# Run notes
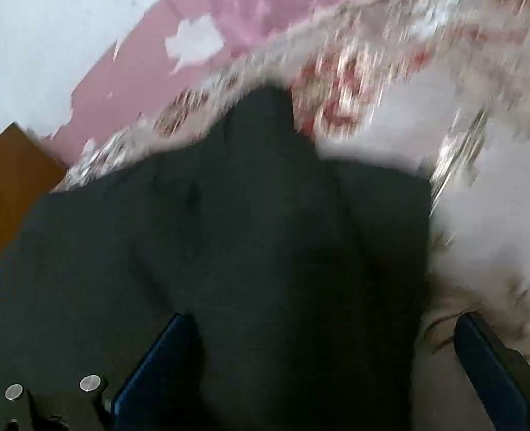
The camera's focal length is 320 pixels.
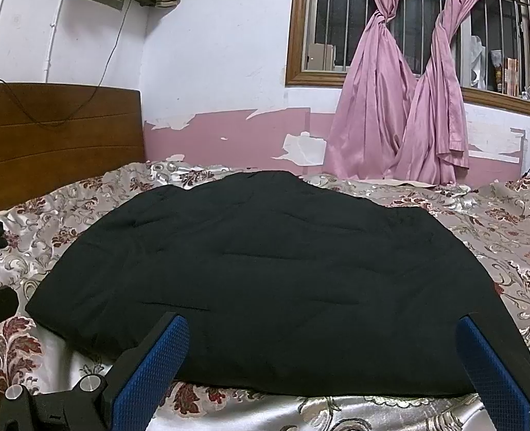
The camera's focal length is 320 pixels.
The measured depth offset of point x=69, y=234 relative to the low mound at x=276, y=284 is 519mm.
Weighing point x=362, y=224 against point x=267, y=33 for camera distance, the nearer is point x=362, y=224.
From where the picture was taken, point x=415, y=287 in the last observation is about 250mm away.
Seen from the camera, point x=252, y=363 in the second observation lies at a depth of 226mm.
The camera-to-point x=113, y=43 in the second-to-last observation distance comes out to 963mm.
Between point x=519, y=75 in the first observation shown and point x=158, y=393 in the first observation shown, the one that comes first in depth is point x=158, y=393 in the first observation shown.
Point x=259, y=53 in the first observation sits 675mm from the camera.
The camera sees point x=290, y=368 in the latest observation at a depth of 219mm.
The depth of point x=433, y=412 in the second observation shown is 181mm.
